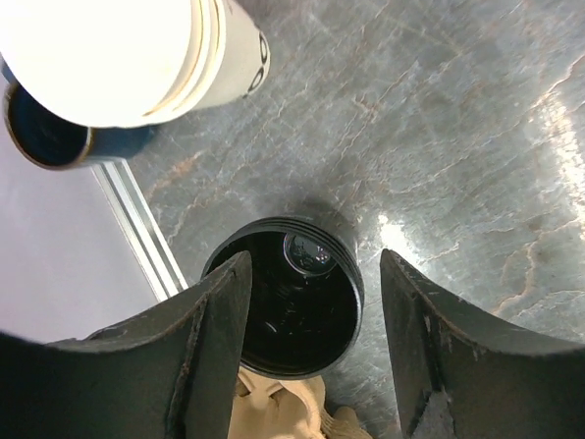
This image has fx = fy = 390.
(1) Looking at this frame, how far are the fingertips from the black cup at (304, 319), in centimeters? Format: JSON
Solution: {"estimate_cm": 11.7}
